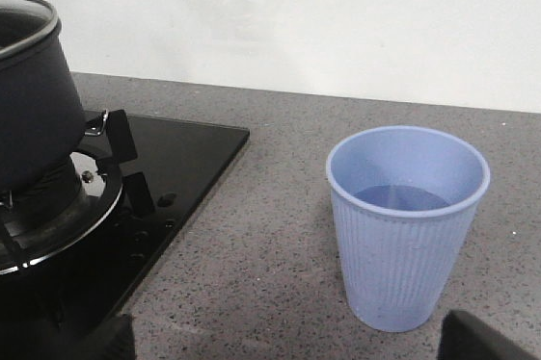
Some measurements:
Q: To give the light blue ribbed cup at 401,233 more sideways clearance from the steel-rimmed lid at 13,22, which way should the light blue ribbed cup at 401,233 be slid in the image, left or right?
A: Right
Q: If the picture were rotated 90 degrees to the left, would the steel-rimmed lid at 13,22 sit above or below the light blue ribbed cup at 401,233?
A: Below
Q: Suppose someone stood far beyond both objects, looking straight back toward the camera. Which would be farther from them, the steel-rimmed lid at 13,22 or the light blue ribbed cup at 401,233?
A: The light blue ribbed cup
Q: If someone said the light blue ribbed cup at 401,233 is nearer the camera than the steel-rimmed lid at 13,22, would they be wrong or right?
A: Right
